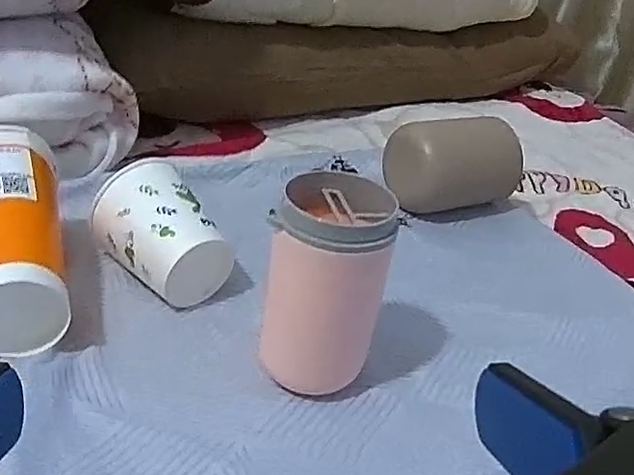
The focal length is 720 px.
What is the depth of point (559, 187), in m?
0.724
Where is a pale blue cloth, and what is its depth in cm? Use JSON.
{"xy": [138, 456], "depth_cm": 34.0}
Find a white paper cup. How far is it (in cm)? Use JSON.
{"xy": [164, 232], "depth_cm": 43.4}
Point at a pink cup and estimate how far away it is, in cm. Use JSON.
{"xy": [322, 287], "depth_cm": 34.9}
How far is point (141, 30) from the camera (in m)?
0.705
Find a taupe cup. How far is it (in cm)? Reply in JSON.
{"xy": [452, 164], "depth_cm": 56.0}
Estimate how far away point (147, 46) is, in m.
0.695
